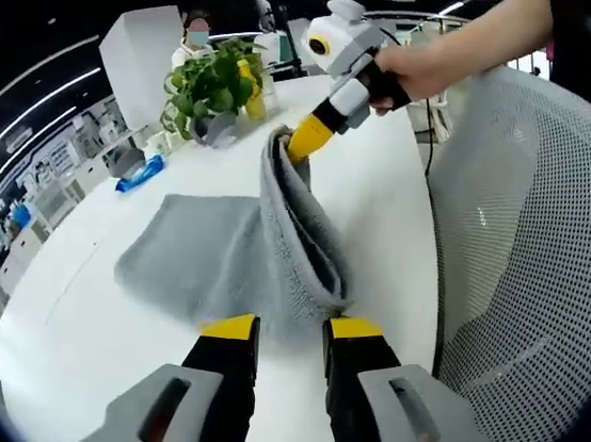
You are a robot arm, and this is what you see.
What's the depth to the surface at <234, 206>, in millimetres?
313 millimetres
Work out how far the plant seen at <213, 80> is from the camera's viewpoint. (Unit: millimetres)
511 millimetres
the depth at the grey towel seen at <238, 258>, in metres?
0.240 metres
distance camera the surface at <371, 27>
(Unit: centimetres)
15.7 centimetres
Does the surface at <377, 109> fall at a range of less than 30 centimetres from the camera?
yes
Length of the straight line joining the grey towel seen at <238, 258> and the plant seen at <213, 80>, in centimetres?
53.6 centimetres
